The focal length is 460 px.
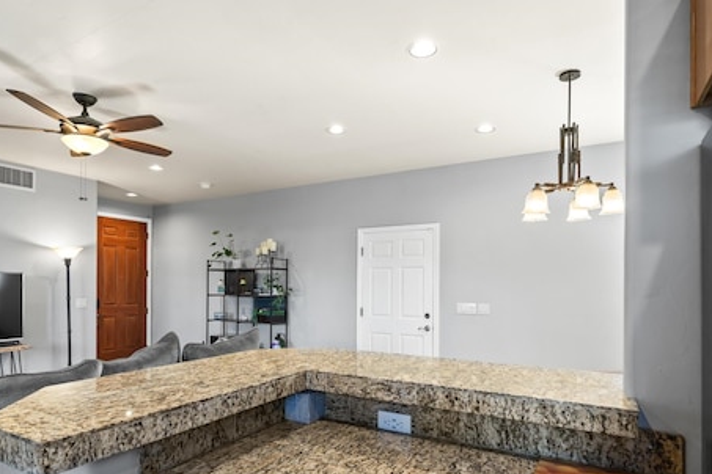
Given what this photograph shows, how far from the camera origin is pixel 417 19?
2.31 m

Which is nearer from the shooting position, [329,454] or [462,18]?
[329,454]

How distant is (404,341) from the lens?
504cm

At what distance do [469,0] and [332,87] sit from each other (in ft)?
3.69

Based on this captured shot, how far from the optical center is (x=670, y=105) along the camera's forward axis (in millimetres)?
1097

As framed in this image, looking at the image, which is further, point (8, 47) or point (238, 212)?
point (238, 212)

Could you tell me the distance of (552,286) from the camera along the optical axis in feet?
14.2

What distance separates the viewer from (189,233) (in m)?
6.97

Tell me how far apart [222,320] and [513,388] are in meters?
5.71

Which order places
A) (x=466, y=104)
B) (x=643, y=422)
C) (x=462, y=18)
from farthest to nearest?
(x=466, y=104) > (x=462, y=18) > (x=643, y=422)

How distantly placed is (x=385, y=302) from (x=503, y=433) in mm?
4096

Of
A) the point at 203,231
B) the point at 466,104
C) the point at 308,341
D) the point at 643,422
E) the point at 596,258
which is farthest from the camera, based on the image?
the point at 203,231

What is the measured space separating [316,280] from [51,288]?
3038 mm

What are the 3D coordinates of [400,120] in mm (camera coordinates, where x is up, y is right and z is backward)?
(902, 344, -3653)

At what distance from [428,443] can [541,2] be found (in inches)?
79.0

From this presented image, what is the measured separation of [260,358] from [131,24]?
183cm

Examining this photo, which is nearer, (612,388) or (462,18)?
(612,388)

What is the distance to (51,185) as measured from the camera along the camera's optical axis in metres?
5.28

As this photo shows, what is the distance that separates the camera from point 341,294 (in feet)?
18.2

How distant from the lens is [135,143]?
3326 millimetres

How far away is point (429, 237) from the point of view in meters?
5.03

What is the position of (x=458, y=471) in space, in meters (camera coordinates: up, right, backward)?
(-0.54, 0.23, -1.01)

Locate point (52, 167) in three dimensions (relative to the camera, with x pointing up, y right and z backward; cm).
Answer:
(75, -333, -513)
